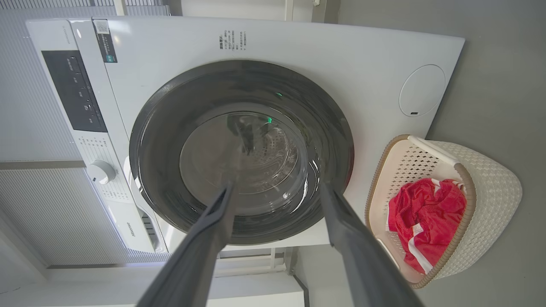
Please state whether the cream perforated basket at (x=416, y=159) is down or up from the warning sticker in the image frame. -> down
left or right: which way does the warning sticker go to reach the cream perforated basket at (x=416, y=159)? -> right
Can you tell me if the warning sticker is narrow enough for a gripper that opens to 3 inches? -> yes
